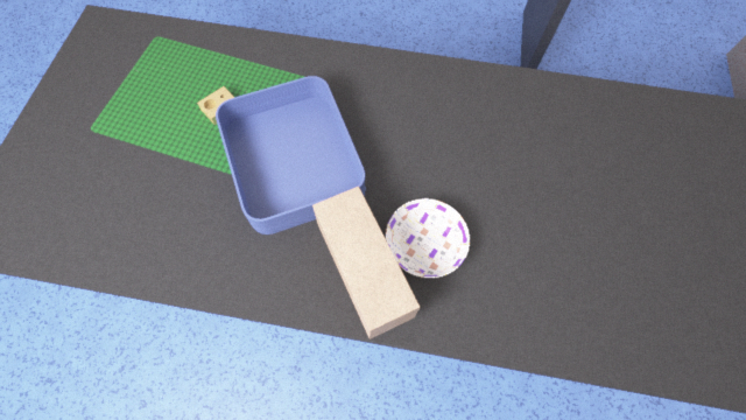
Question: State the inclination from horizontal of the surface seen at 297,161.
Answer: 0 degrees.

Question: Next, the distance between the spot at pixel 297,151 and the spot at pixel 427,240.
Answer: 344 mm.

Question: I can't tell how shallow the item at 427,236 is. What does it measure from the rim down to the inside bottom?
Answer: 38 mm.

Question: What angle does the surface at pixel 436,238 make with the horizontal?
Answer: 0 degrees.

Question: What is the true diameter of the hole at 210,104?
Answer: 28 mm.

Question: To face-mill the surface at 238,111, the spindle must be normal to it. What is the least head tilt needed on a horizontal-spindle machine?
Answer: 0 degrees.

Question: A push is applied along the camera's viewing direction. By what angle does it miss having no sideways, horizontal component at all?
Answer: 24 degrees.

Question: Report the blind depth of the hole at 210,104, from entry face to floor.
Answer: 16 mm.

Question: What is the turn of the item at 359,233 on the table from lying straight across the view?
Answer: 65 degrees.

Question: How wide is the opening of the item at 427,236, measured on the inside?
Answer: 158 mm.

